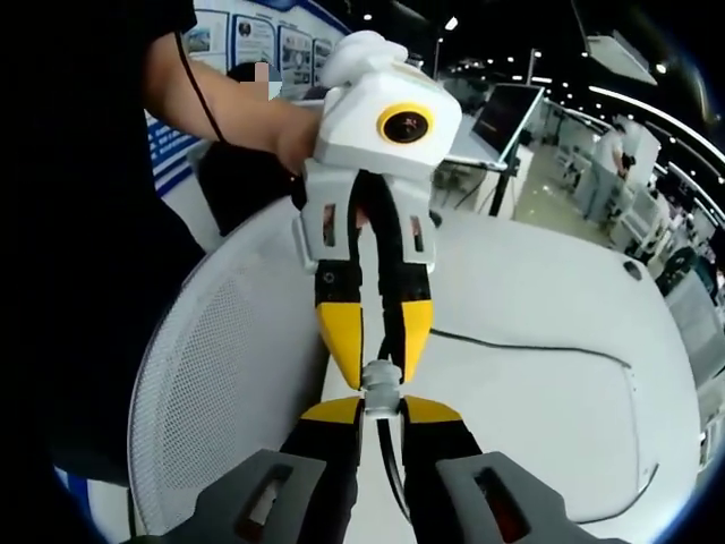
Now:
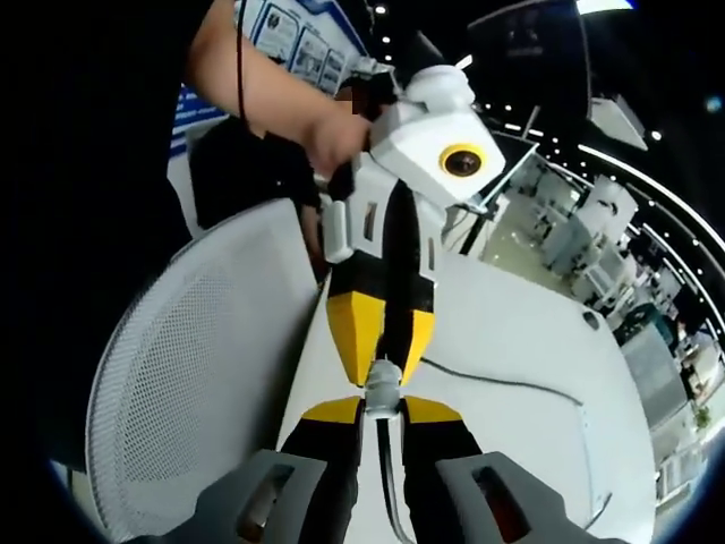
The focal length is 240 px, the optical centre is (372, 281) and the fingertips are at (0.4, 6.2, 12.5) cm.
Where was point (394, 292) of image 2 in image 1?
[387, 285]
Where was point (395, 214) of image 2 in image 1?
[365, 205]
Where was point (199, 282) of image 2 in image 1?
[219, 294]
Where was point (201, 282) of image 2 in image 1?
[220, 293]
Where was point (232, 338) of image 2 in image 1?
[261, 339]
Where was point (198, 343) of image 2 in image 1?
[227, 352]
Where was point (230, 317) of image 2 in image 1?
[255, 321]
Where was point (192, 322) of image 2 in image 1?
[217, 333]
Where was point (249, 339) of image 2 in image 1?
[278, 337]
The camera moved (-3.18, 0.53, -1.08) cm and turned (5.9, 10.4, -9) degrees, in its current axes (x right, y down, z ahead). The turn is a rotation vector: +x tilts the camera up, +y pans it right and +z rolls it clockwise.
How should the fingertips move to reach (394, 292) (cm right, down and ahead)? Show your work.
In image 1: (387, 285)
Lens distortion: small
With the camera's turn undone = (387, 285) rotated by (-5.9, -10.4, 9) degrees = (341, 309)
Parallax in x = 341 - 394 = -53 px
Pixels from centre = 341 - 372 = -31 px
Depth = (focal length · move right - pixels from centre · move ahead) / parallax = (240 · (-3.18) - (-31) · (-1.08)) / (-53) = (-763.2 - 33.48) / (-53) = -796.68 / (-53) = 15.0 cm
Right of the camera = (x - centre x) · depth / focal length = (394 - 372) · 15.0 / 240 = 1.4 cm
Down from the camera = (y - centre y) · depth / focal length = (292 - 281) · 15.0 / 240 = 0.7 cm
Offset = (right, down, depth) - fingertips = (1.4, 0.7, 15.0) - (0.4, 6.2, 12.5) = (1.0, -5.5, 2.5) cm
Between the fingers? no
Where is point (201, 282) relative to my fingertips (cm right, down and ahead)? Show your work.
In image 1: (220, 293)
Lens distortion: too large to triangulate
Estimated depth ≈ 19.9 cm
Right of the camera ≈ -17.5 cm
Down from the camera ≈ 0.1 cm
Offset = (right, down, depth) - fingertips = (-17.5, 0.1, 19.9) - (0.4, 6.2, 12.5) = (-17.9, -6.1, 7.4) cm
Between the fingers? no
